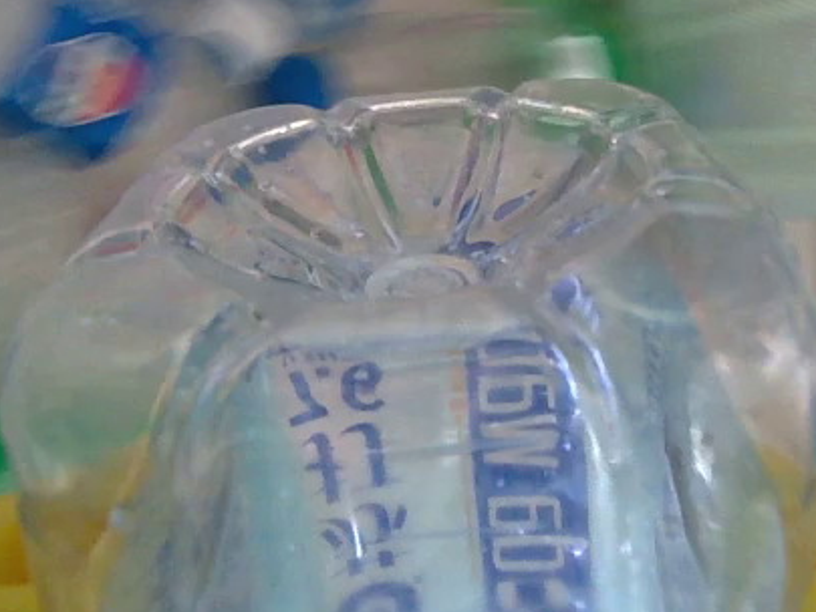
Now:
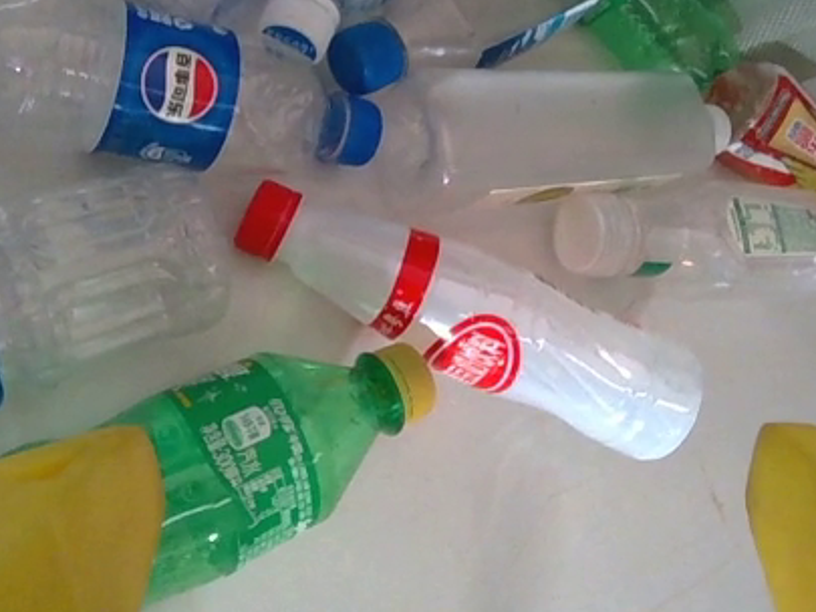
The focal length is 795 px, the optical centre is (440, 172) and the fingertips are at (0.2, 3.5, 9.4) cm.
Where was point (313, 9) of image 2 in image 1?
[262, 22]
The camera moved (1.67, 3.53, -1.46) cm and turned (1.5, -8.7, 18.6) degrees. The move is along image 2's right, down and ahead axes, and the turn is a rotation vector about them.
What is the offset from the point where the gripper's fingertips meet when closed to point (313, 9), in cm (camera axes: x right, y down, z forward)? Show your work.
In image 1: (262, 22)
Lens distortion: small
With the camera's turn undone = (262, 22) rotated by (-1.5, 8.7, -18.6) degrees = (350, 90)
Disparity in y = 90 - 9 = 81 px
Pixels from centre = 90 - 172 = -82 px
Depth = (focal length × move down - pixels from centre × move ahead) / disparity = (795 × 3.53 - (-82) × (-1.46)) / 81 = (2806.35 - 119.72) / 81 = 2686.63 / 81 = 33.2 cm
Right of the camera = (x - centre x) × depth / focal length = (313 - 440) × 33.2 / 795 = -5.3 cm
Down from the camera = (y - centre y) × depth / focal length = (9 - 172) × 33.2 / 795 = -6.8 cm
From the fingertips = (right, down, depth) - fingertips = (-5.3, -6.8, 33.2) - (0.2, 3.5, 9.4) = (-5.5, -10.3, 23.8) cm
Would closing now pinch that exact spot? no
